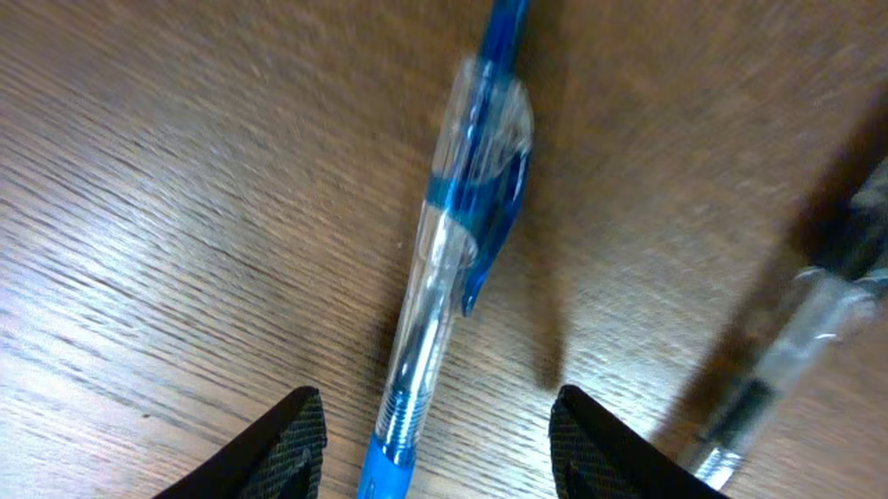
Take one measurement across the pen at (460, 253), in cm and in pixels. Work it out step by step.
True size ~ 1.5 cm
Edge pixels: (415, 242), (493, 261)
Size in pixels = sqrt((493 - 415)**2 + (261 - 242)**2) = 80 px
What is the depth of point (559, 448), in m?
0.091
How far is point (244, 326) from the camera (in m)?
0.099
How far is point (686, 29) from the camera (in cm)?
7.0
